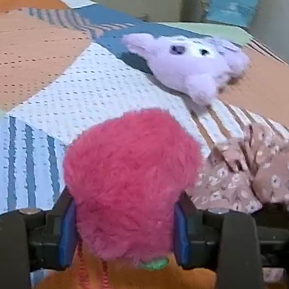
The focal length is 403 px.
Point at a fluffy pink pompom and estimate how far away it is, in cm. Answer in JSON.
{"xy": [131, 182], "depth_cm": 12.3}
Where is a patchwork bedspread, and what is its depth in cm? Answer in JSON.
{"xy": [30, 69], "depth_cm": 36.4}
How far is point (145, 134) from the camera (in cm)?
13.4
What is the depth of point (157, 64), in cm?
33.5
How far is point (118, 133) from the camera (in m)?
0.138
